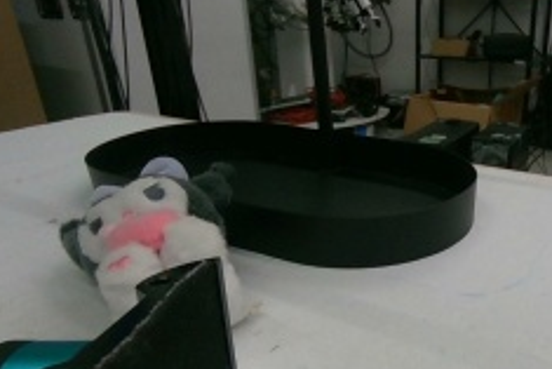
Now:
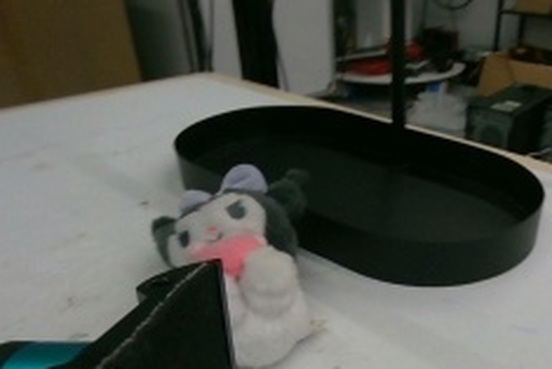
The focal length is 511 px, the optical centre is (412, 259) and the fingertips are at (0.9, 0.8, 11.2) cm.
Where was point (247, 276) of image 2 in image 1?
[168, 245]
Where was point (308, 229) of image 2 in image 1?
[238, 229]
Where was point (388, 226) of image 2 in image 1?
[324, 211]
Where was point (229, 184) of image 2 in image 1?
[146, 174]
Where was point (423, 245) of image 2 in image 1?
[360, 222]
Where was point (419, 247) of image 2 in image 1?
[355, 225]
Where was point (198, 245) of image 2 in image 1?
[112, 226]
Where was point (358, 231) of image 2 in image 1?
[291, 216]
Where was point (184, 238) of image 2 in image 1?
[96, 225]
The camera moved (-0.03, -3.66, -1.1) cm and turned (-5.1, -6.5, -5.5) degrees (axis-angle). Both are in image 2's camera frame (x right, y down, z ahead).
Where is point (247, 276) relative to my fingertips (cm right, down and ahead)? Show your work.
In image 1: (168, 245)
Lens distortion: small
Corrected for the turn = (168, 245) rotated by (5.1, 6.5, 5.5) degrees = (239, 181)
Shift in y = 181 - 276 = -95 px
Pixels from centre = 181 - 259 = -78 px
Depth = (focal length * move down - pixels from centre * move ahead) / shift = (511 * (-3.66) - (-78) * (-1.1)) / (-95) = (-1870.26 - 85.8) / (-95) = -1956.06 / (-95) = 20.6 cm
Right of the camera = (x - centre x) * depth / focal length = (247 - 412) * 20.6 / 511 = -6.7 cm
Down from the camera = (y - centre y) * depth / focal length = (276 - 259) * 20.6 / 511 = 0.7 cm
From the fingertips = (right, down, depth) - fingertips = (-6.7, 0.7, 20.6) - (0.9, 0.8, 11.2) = (-7.6, -0.1, 9.4) cm
Would the fingertips close on that exact spot? no
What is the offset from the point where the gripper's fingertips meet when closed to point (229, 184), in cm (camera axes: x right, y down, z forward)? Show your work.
In image 1: (146, 174)
Lens distortion: small
Corrected for the turn = (146, 174) rotated by (5.1, 6.5, 5.5) degrees = (222, 110)
Shift in y = 110 - 184 = -74 px
Pixels from centre = 110 - 259 = -149 px
Depth = (focal length * move down - pixels from centre * move ahead) / shift = (511 * (-3.66) - (-149) * (-1.1)) / (-74) = (-1870.26 - 163.9) / (-74) = -2034.16 / (-74) = 27.5 cm
Right of the camera = (x - centre x) * depth / focal length = (229 - 412) * 27.5 / 511 = -9.8 cm
Down from the camera = (y - centre y) * depth / focal length = (184 - 259) * 27.5 / 511 = -4.0 cm
From the fingertips = (right, down, depth) - fingertips = (-9.8, -4.0, 27.5) - (0.9, 0.8, 11.2) = (-10.7, -4.8, 16.3) cm
Would the fingertips close on that exact spot? no
